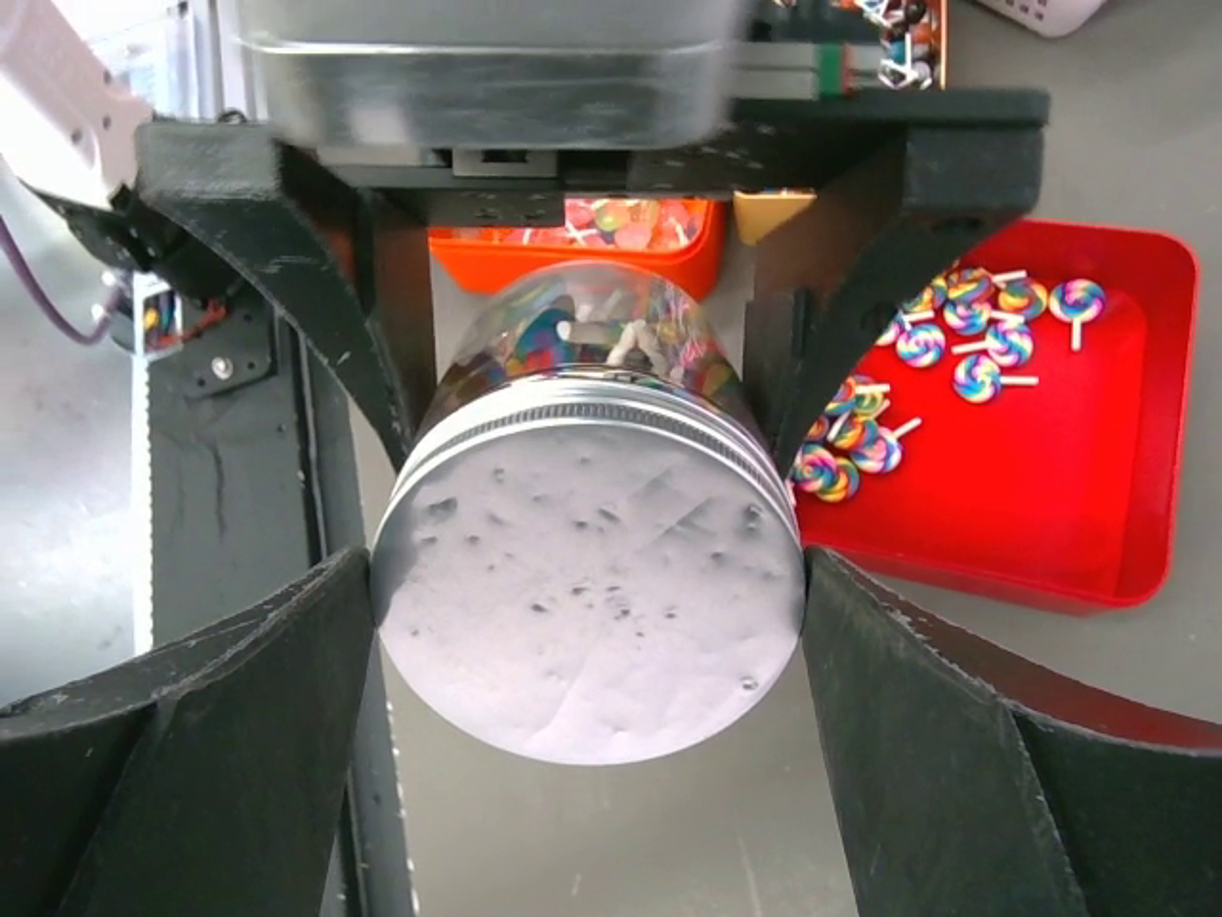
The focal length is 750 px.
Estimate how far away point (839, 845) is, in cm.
36.8
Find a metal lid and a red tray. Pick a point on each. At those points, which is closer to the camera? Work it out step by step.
Metal lid: pixel (587, 554), depth ≈ 13.6 cm
Red tray: pixel (1033, 497), depth ≈ 39.1 cm
Depths: 13.6 < 39.1
Closer to the camera: metal lid
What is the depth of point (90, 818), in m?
0.066
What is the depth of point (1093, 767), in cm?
6.2
